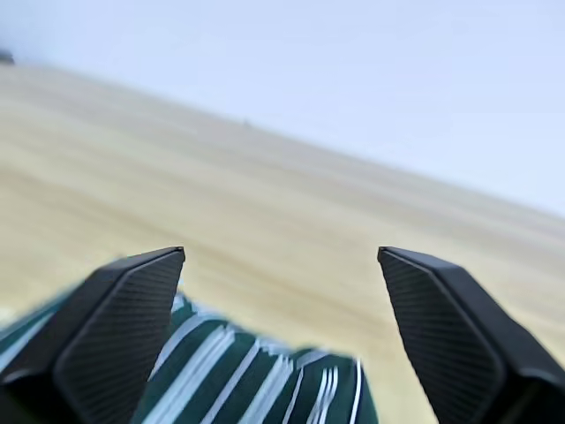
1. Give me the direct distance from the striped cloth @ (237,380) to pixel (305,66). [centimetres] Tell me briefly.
About 67.1 centimetres, straight-line.
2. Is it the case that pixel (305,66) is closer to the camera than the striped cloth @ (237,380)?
no
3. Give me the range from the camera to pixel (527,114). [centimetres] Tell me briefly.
Estimated at 52.4 centimetres.
